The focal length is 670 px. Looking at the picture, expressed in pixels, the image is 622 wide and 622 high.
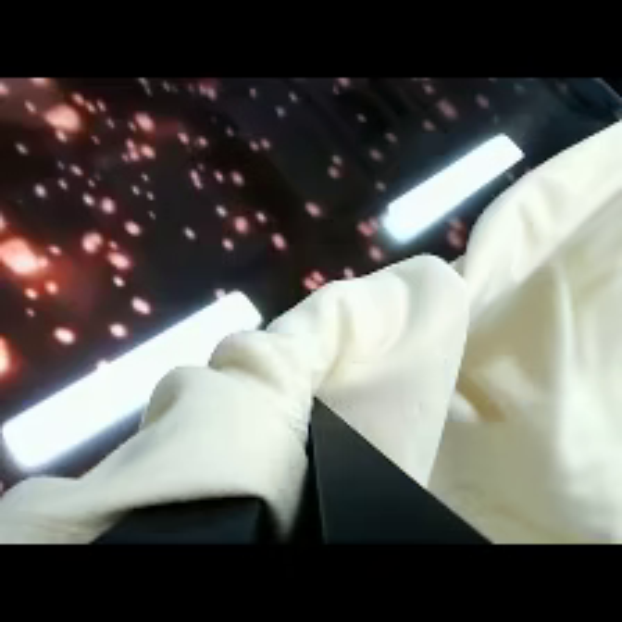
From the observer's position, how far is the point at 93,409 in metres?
0.556

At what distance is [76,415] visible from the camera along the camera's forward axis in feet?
1.802

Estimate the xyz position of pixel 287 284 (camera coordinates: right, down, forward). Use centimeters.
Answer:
(-0.3, -3.7, 67.5)

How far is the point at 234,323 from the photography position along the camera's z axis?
63.6cm

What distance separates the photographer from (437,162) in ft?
2.710

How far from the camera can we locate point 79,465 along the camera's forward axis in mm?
532

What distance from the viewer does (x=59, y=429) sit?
0.539m

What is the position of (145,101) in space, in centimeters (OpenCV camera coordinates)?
(-15.4, -23.6, 71.2)

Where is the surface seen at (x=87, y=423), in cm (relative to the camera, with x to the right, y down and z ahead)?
(-16.7, 8.4, 55.0)

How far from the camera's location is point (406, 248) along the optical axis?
74.9 cm

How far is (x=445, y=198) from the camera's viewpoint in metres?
0.803

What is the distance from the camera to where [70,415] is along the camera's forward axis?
0.547 meters
